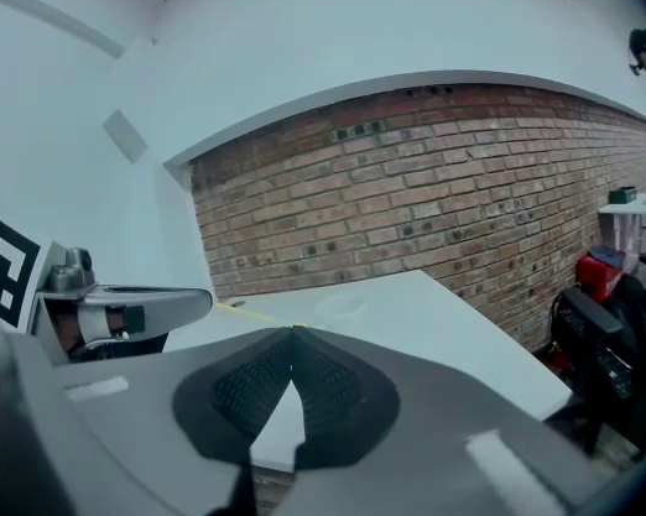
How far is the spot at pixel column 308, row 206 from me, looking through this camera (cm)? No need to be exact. Around 69 centimetres.
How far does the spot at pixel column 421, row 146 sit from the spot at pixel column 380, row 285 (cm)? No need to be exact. That's roughly 53 centimetres.
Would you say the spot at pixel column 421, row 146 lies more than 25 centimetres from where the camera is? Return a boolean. True
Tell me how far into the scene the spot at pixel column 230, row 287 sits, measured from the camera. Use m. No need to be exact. The spot at pixel column 230, row 287 sits about 0.79 metres away.
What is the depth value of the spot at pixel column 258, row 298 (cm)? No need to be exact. It's roughly 73 centimetres from the lens.
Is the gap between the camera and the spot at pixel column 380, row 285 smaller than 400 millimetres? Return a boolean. False
